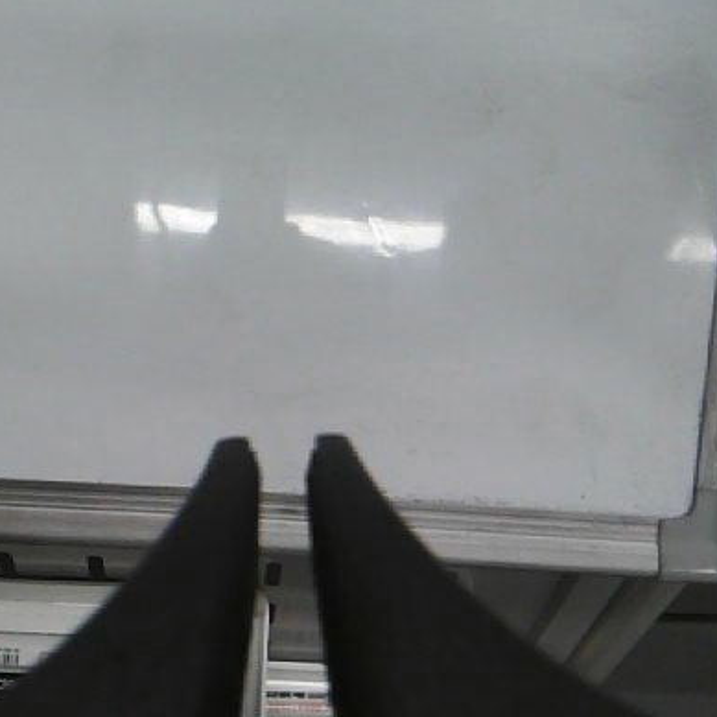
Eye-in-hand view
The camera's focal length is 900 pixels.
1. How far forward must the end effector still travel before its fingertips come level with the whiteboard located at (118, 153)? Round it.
0.17 m more.
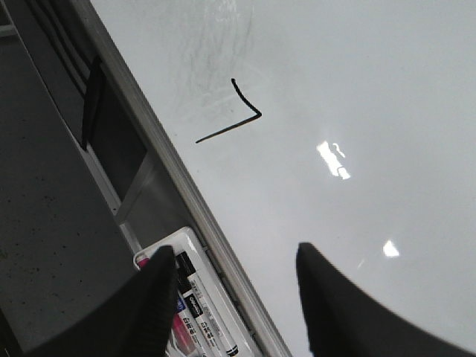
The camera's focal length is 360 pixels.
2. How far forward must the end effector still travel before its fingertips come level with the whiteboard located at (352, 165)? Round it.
0.19 m more.
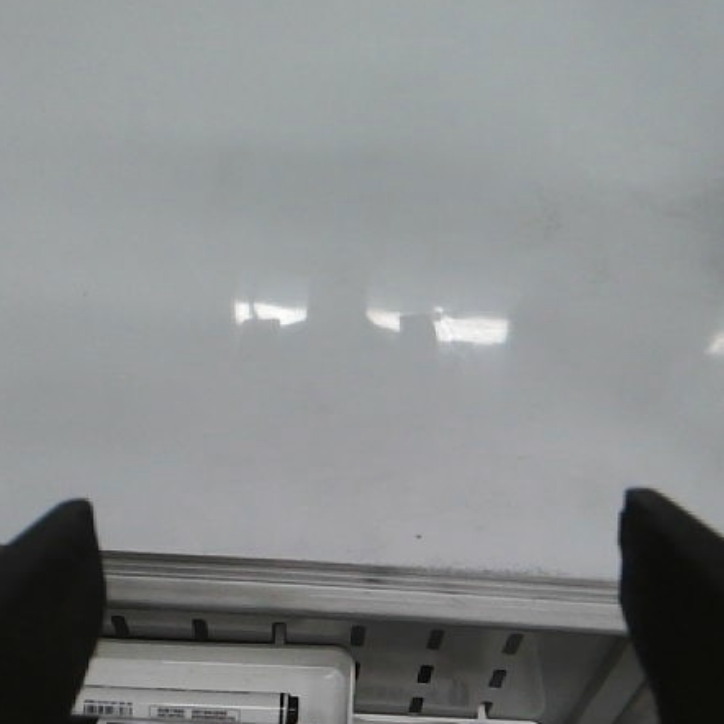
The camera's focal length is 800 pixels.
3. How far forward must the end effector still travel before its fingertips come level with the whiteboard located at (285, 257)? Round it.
0.18 m more.
